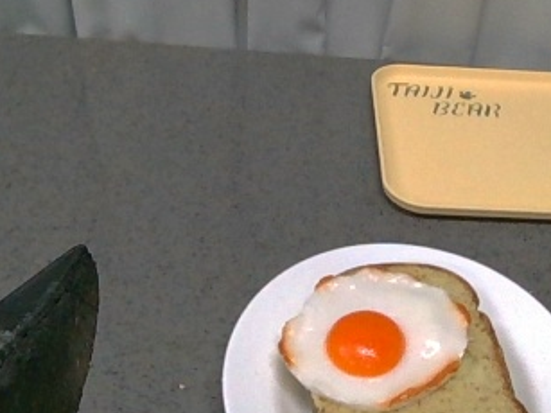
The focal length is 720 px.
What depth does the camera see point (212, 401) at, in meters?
The depth is 0.411 m.

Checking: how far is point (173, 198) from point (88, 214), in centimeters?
About 6.2 cm apart.

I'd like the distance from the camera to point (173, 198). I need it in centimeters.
Around 55.5 cm.

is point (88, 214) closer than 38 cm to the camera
No.

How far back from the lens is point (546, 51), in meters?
It's 0.721 m away.

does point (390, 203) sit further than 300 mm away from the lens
Yes.

